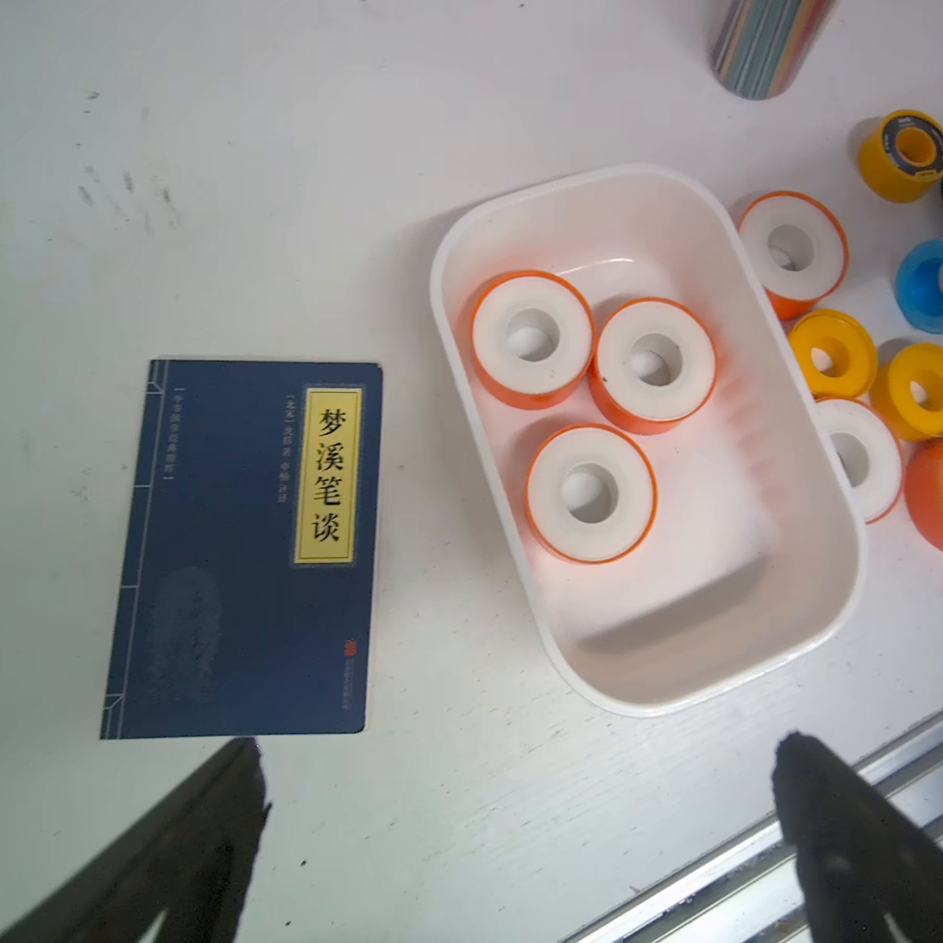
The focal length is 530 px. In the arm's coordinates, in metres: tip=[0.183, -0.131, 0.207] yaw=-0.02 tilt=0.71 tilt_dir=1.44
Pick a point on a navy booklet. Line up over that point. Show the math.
Navy booklet: pixel (243, 617)
Where the gripper would land: (503, 655)
Gap right in the image ~ -0.133 m
Gap up in the image ~ 0.019 m
Image right, in the arm's axes = (cos(yaw), sin(yaw)) = (cos(-0.02), sin(-0.02)) = (1.000, -0.020)
Image up, in the arm's axes = (-sin(yaw), cos(yaw)) = (0.020, 1.000)
Move = gap right * image right + gap up * image up = -0.133 * (1.000, -0.020) + 0.019 * (0.020, 1.000) = (-0.133, 0.022) m
Goal = tip + move = (0.183, -0.131) + (-0.133, 0.022) = (0.050, -0.109) m
Length of the move = sqrt((-0.133)**2 + 0.022**2) = 0.135 m
Already lined up (within 0.02 m)? 0.135 >= 0.02, so no
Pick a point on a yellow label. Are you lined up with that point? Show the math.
Yellow label: pixel (332, 407)
Where the gripper would land: (503, 655)
Gap right in the image ~ -0.098 m
Gap up in the image ~ 0.126 m
Image right, in the arm's axes = (cos(yaw), sin(yaw)) = (cos(-0.02), sin(-0.02)) = (1.000, -0.020)
Image up, in the arm's axes = (-sin(yaw), cos(yaw)) = (0.020, 1.000)
Move = gap right * image right + gap up * image up = -0.098 * (1.000, -0.020) + 0.126 * (0.020, 1.000) = (-0.095, 0.128) m
Goal = tip + move = (0.183, -0.131) + (-0.095, 0.128) = (0.088, -0.003) m
Length of the move = sqrt((-0.095)**2 + 0.128**2) = 0.159 m
Lined up (within 0.02 m)? 0.159 >= 0.02, so no
